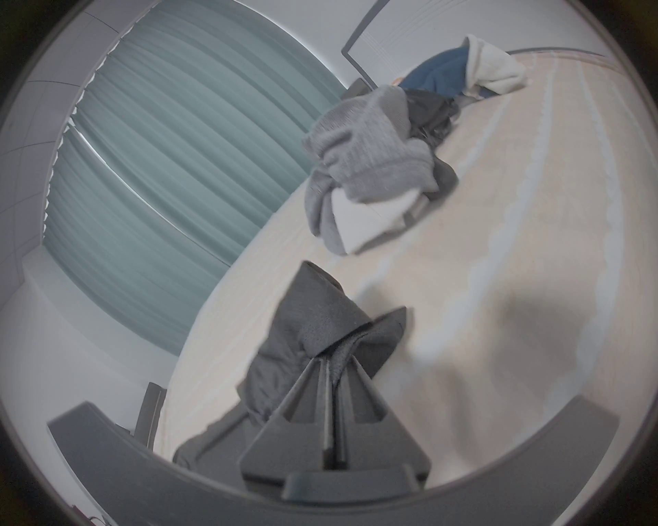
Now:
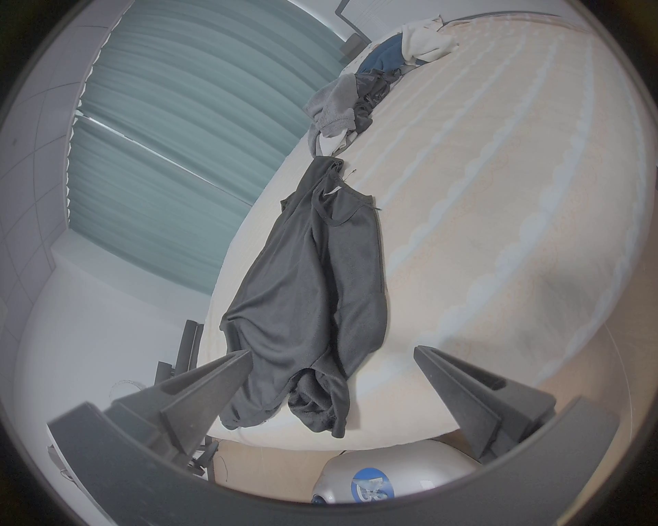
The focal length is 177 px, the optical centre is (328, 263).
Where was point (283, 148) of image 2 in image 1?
[272, 203]
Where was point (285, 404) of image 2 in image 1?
out of view
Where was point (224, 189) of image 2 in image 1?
[201, 242]
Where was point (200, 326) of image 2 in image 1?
[164, 391]
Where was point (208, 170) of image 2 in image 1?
[185, 218]
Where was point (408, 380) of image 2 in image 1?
out of view
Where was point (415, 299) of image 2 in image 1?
out of view
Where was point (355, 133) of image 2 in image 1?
[425, 199]
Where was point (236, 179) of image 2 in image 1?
[215, 233]
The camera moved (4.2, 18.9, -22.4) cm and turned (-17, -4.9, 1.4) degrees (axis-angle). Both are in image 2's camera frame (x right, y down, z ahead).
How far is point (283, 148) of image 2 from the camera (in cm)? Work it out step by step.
Same point in image 1: (272, 203)
Lens distortion: too large to triangulate
Estimated depth ≈ 135.6 cm
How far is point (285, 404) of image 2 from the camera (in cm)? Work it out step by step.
Same point in image 1: out of view, so can't triangulate
Estimated depth ≈ 18.3 cm
